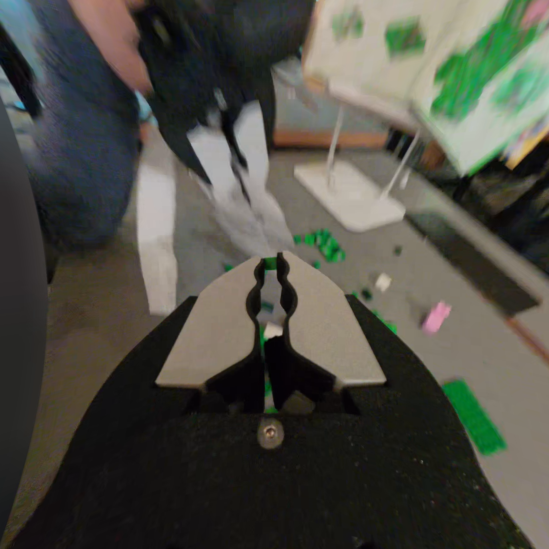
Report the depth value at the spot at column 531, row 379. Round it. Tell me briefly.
Roughly 0.29 m.
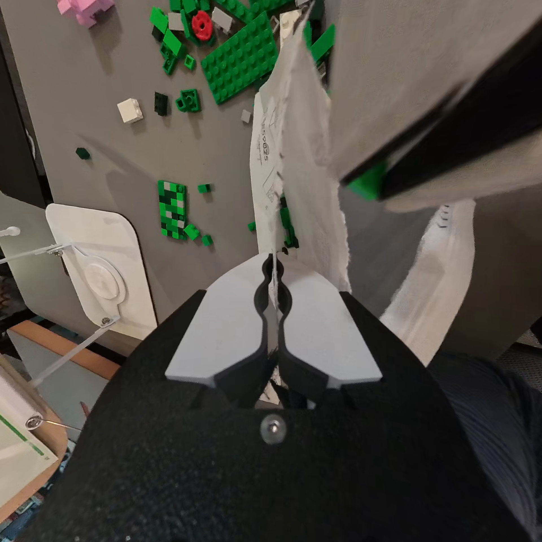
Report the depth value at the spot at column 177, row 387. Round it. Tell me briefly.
Roughly 0.06 m.
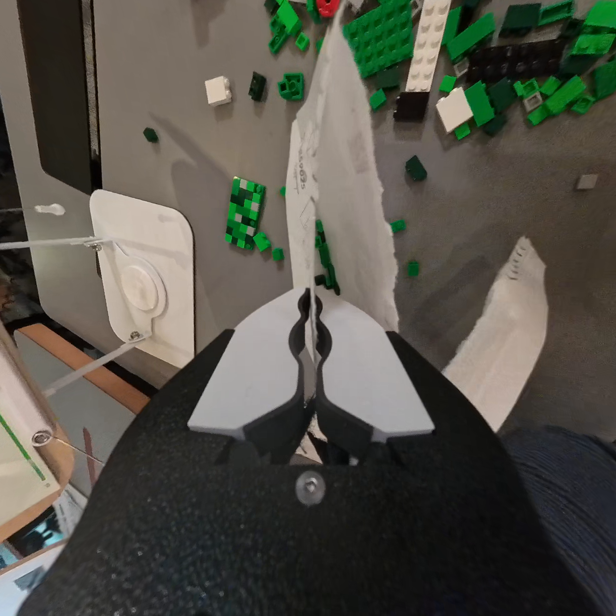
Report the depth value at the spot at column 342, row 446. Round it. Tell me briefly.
Roughly 0.07 m.
